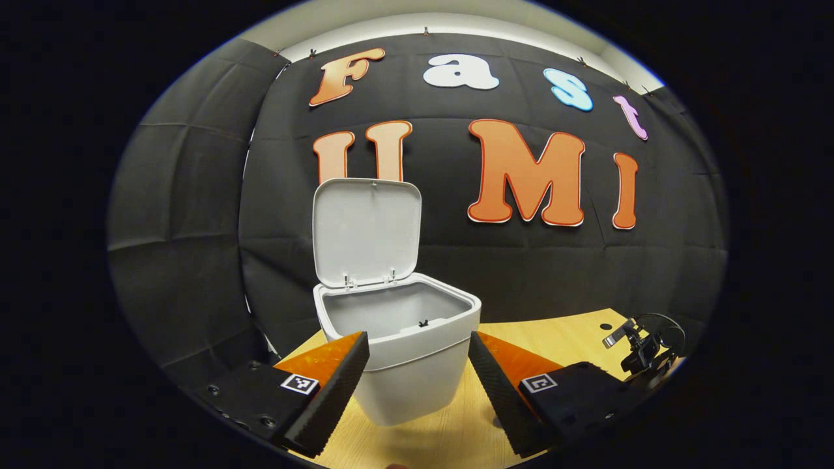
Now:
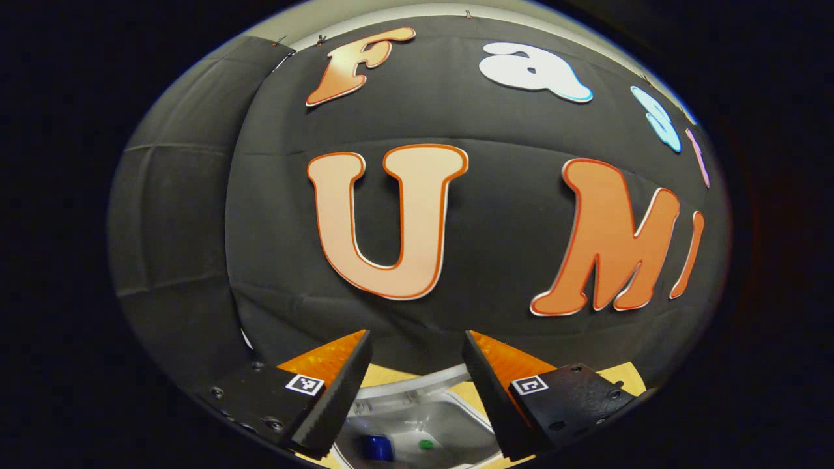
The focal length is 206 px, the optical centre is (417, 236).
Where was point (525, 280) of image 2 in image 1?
[463, 199]
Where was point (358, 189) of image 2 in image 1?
[350, 152]
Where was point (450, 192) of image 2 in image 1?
[404, 145]
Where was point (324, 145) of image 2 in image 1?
[324, 130]
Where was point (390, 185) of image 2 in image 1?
[370, 147]
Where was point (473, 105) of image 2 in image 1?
[417, 99]
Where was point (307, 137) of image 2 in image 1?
[310, 127]
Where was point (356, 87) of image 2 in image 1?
[345, 93]
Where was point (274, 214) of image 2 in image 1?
[285, 178]
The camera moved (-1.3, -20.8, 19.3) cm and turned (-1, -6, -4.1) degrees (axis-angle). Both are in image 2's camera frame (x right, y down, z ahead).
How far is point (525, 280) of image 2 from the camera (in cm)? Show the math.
Same point in image 1: (463, 199)
Lens distortion: too large to triangulate
Depth by eye ≈ 31.1 cm
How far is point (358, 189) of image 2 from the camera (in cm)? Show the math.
Same point in image 1: (350, 152)
Lens distortion: too large to triangulate
Depth by eye ≈ 37.3 cm
